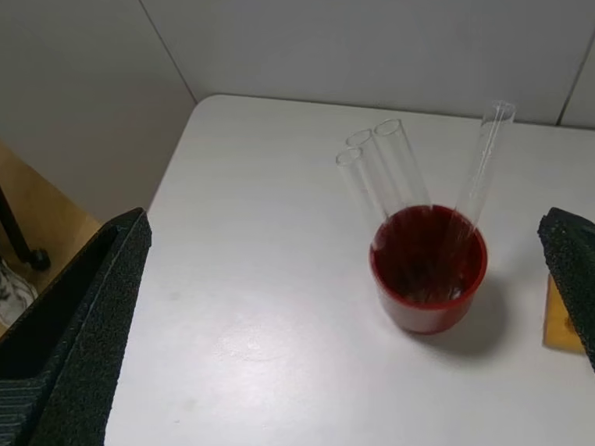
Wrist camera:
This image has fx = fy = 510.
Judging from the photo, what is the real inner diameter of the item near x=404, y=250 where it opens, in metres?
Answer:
0.073 m
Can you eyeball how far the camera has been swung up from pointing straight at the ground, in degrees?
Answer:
30°
